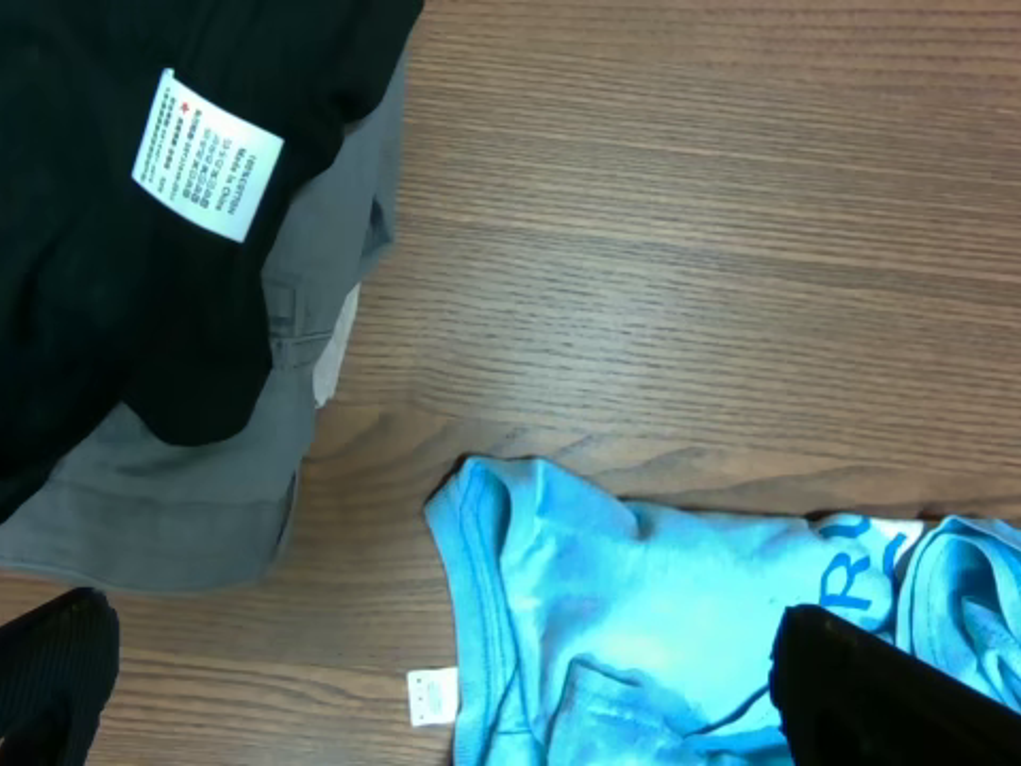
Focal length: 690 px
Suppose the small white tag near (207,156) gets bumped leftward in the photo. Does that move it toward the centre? no
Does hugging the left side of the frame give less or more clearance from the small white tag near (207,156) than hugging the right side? less
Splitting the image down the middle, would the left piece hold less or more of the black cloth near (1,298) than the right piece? more
